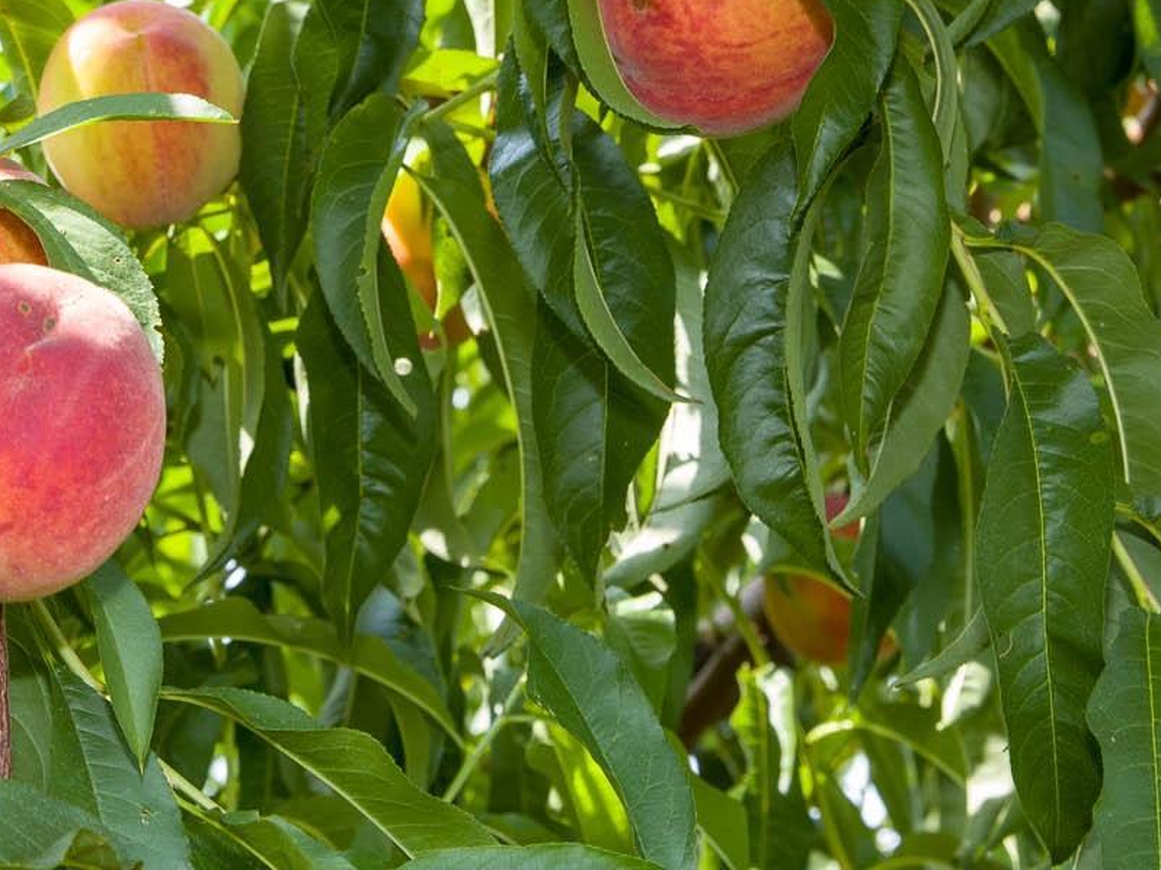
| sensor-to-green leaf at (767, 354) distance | 37.8in |
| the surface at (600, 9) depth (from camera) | 38.8in |
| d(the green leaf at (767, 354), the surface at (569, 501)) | 3.6in |
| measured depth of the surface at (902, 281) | 36.6in |
